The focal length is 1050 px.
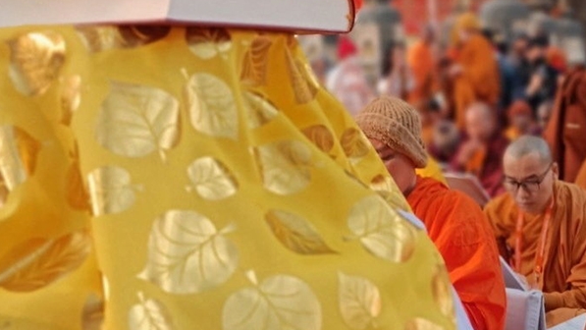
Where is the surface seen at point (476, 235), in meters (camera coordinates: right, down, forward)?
(0.48, 0.18, 2.70)

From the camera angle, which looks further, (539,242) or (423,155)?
(539,242)

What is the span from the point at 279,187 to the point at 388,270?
165mm

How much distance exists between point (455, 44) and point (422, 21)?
1006 centimetres

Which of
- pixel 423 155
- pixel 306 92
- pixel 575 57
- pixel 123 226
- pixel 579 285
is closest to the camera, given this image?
pixel 123 226

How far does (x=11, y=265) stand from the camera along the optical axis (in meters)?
1.23

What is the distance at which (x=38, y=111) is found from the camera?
127 centimetres

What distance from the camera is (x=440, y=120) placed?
32.8ft

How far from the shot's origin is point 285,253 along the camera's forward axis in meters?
1.22

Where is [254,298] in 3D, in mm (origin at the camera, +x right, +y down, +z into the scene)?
(-41, 147, 1177)

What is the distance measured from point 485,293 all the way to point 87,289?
152 cm

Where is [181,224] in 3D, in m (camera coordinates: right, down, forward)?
(-0.12, 0.07, 1.18)

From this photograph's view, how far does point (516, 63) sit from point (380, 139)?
30.9 feet

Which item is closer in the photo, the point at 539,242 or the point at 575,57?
the point at 539,242

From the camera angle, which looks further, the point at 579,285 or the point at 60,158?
the point at 579,285

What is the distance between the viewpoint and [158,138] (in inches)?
47.9

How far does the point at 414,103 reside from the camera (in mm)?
11643

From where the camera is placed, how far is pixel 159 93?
1.23m

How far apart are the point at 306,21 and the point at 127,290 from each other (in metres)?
0.46

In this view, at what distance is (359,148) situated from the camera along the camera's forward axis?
1.43 m

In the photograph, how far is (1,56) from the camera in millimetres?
1281

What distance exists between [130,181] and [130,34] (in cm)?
19

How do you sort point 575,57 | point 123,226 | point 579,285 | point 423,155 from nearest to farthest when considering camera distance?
1. point 123,226
2. point 423,155
3. point 579,285
4. point 575,57
